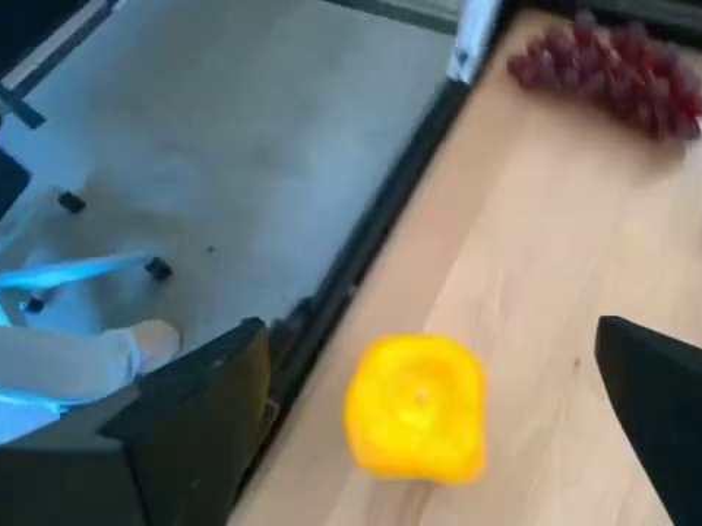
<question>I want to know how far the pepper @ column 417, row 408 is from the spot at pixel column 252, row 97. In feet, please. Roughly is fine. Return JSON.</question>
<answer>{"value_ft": 5}</answer>
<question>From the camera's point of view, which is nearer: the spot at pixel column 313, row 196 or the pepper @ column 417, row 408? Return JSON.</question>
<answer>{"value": "pepper @ column 417, row 408"}</answer>
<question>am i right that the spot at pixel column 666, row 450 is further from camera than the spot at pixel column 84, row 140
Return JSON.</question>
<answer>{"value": false}</answer>
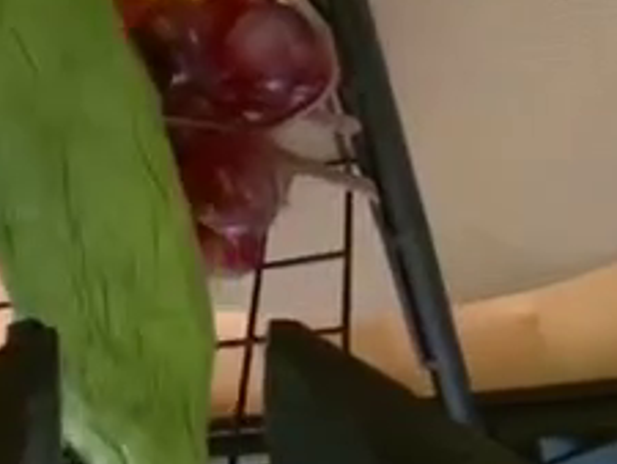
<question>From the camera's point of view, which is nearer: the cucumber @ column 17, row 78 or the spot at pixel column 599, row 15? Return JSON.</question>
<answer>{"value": "cucumber @ column 17, row 78"}</answer>
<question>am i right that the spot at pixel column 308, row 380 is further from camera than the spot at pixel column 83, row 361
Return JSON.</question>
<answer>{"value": false}</answer>
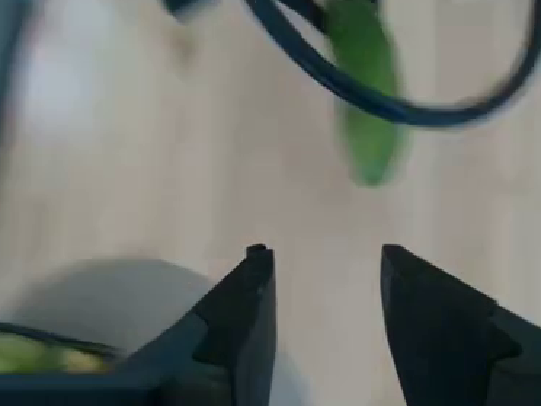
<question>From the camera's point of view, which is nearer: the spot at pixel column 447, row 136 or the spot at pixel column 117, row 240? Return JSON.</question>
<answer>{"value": "spot at pixel column 447, row 136"}</answer>
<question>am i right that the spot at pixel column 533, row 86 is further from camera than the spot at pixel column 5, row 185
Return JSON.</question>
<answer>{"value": false}</answer>
